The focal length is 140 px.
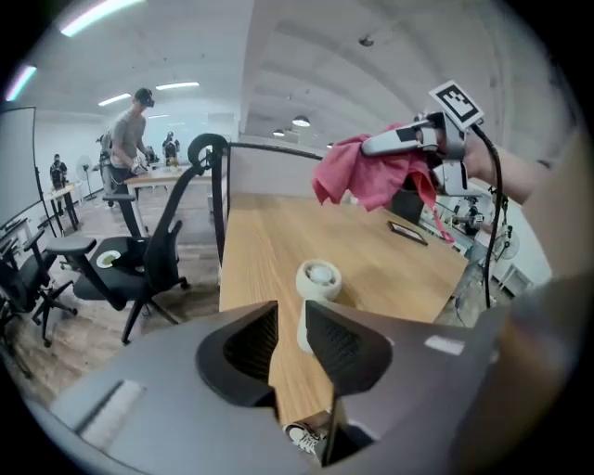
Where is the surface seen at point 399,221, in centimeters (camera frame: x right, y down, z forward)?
(72.0, -10.3, 83.1)

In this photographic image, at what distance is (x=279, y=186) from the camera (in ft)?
2.527

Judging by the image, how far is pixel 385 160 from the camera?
17.3 centimetres

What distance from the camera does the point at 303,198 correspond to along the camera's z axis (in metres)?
0.806

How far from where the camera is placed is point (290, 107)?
426.4cm

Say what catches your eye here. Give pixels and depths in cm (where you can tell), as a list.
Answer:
- table (371, 264): 32.7 cm
- fan (319, 279)

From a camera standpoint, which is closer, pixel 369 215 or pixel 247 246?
pixel 247 246

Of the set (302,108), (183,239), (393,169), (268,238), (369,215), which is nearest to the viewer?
(393,169)

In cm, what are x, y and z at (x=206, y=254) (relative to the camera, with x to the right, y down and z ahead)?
(-90.8, 19.0, 129.4)

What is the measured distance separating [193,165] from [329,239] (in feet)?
1.924

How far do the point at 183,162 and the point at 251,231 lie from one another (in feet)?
17.078

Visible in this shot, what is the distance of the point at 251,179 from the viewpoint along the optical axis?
2.303 feet

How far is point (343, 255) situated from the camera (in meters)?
0.347

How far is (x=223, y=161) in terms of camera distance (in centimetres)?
70.0

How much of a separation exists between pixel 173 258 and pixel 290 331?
30.73 inches

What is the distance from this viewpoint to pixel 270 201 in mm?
644

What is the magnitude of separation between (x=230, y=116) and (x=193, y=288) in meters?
5.507

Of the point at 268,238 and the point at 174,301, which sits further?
the point at 174,301
